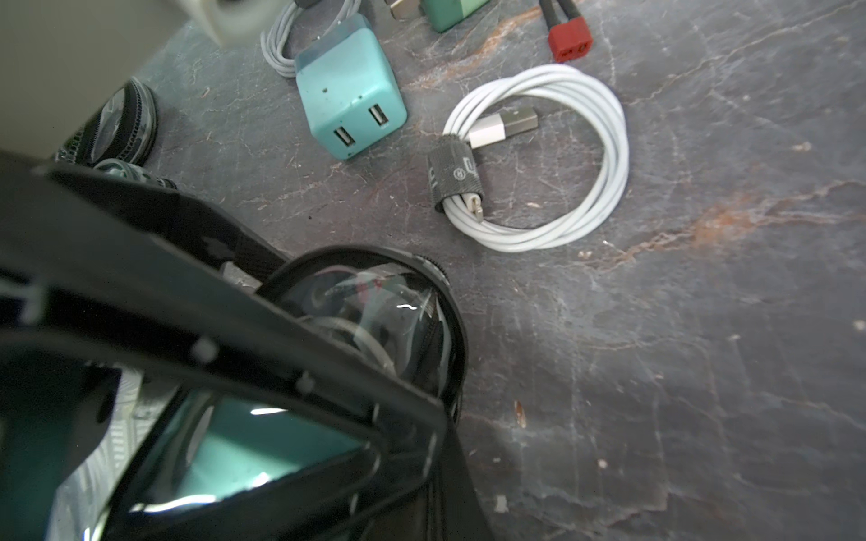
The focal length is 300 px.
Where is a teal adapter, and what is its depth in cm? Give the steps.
Pixel: (347, 83)
Opposite edges: (304, 109), (390, 66)
Size in the image = √((390 − 304)² + (109 − 66)²) = 96 px
Actual size ≈ 4.1 cm
Depth = focal length × actual size / size in the image = 300 × 4.1 / 96 = 12.8 cm
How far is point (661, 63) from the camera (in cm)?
11.1
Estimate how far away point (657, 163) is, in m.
0.103
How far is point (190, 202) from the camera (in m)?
0.094
